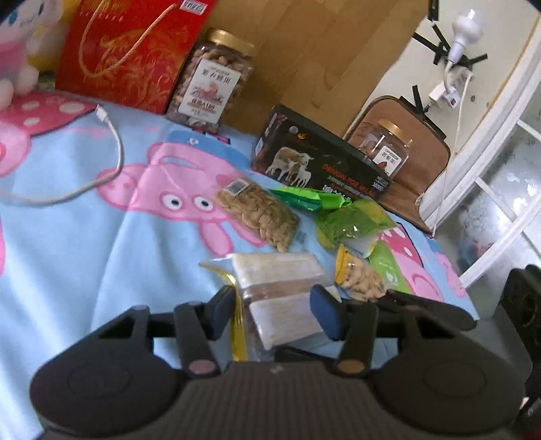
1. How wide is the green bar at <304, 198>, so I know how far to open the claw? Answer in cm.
The breadth of the green bar at <304, 198> is about 2.5 cm.
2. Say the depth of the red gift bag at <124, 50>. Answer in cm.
Seen from the camera, the red gift bag at <124, 50> lies at a depth of 22.9 cm.
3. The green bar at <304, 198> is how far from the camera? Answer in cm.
The camera is separated from the green bar at <304, 198> by 27.7 cm.
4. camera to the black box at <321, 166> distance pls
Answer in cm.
The camera is separated from the black box at <321, 166> by 32.7 cm.
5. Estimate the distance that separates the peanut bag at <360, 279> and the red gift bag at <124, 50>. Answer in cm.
The distance separating the peanut bag at <360, 279> and the red gift bag at <124, 50> is roughly 41.0 cm.
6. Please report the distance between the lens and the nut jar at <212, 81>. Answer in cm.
From the lens, the nut jar at <212, 81> is about 29.6 cm away.
